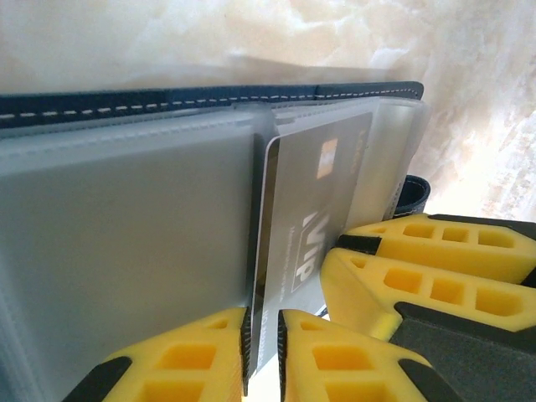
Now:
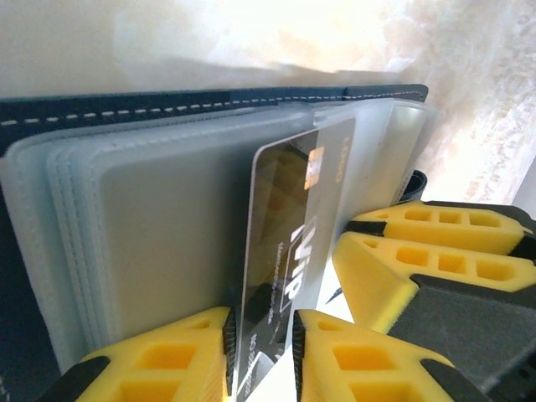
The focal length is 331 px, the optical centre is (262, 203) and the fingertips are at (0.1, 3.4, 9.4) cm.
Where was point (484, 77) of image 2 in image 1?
[500, 72]
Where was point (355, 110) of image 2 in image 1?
[331, 111]
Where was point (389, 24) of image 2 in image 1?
[372, 9]
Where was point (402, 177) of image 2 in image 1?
[393, 186]
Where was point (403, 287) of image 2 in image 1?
[385, 317]
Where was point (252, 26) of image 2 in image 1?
[189, 9]
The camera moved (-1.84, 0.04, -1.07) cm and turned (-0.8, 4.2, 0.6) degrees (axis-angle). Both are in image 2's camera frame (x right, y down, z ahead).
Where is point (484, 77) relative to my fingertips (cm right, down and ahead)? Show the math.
Match in image 1: (500, 72)
Lens distortion: small
Without the rotation = (500, 72) rotated by (0.8, -4.2, -0.6) degrees = (465, 71)
Disparity in x = 465 - 484 = -19 px
Pixels from centre = 465 - 262 = 203 px
Depth = (focal length * move right - pixels from centre * move ahead) / disparity = (331 * (-1.84) - 203 * (-1.07)) / (-19) = (-609.04 - (-217.21)) / (-19) = -391.83 / (-19) = 20.6 cm
Right of the camera ~ 14.0 cm
Down from the camera ~ -8.0 cm
From the fingertips = (right, down, depth) - fingertips = (14.0, -8.0, 20.6) - (0.1, 3.4, 9.4) = (13.9, -11.4, 11.2) cm
Between the fingers? no
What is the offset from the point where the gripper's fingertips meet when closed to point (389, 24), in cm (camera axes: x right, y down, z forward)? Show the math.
Match in image 1: (372, 9)
Lens distortion: small
Without the rotation = (372, 9) rotated by (0.8, -4.2, -0.6) degrees = (344, 6)
Disparity in x = 344 - 389 = -45 px
Pixels from centre = 344 - 262 = 82 px
Depth = (focal length * move right - pixels from centre * move ahead) / disparity = (331 * (-1.84) - 82 * (-1.07)) / (-45) = (-609.04 - (-87.74)) / (-45) = -521.3 / (-45) = 11.6 cm
Right of the camera = (x - centre x) * depth / focal length = (389 - 262) * 11.6 / 331 = 4.5 cm
Down from the camera = (y - centre y) * depth / focal length = (24 - 203) * 11.6 / 331 = -6.3 cm
From the fingertips = (right, down, depth) - fingertips = (4.5, -6.3, 11.6) - (0.1, 3.4, 9.4) = (4.4, -9.7, 2.2) cm
Between the fingers? no
